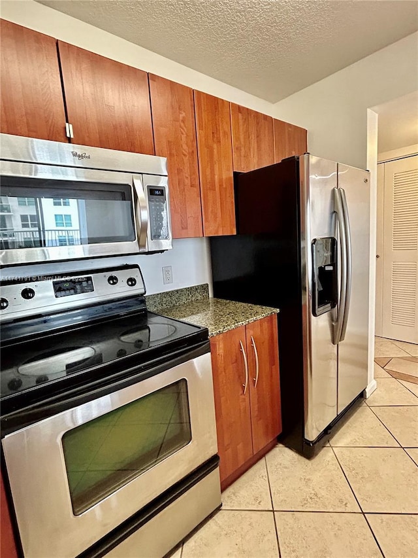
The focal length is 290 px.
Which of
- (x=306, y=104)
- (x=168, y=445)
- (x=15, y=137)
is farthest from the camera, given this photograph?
(x=306, y=104)

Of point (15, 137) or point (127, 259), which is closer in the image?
point (15, 137)

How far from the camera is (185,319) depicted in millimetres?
1626

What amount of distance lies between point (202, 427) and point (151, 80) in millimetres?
1670

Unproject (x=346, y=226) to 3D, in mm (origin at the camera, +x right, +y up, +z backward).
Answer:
(810, 308, -1704)

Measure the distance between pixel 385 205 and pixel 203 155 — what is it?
8.57ft

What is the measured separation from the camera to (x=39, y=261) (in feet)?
3.63

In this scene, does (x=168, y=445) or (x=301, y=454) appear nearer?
(x=168, y=445)

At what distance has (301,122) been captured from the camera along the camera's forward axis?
2428 mm

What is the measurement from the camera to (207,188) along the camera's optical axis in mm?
1678

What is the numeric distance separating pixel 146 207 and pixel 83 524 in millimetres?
1225

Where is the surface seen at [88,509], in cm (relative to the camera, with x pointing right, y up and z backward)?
(-42, -79, -100)

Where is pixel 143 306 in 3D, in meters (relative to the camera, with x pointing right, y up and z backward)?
(-0.37, -0.16, -1.64)

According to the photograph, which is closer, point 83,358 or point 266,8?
point 83,358

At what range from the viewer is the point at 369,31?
5.68ft

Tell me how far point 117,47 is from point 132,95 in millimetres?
576

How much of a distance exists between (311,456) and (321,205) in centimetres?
149

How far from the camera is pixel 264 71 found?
2.08 m

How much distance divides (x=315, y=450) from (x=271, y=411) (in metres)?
0.36

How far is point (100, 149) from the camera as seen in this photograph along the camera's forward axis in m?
1.23

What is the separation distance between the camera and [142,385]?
1.10 m

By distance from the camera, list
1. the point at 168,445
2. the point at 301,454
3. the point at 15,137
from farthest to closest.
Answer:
the point at 301,454
the point at 168,445
the point at 15,137

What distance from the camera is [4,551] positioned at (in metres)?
0.85
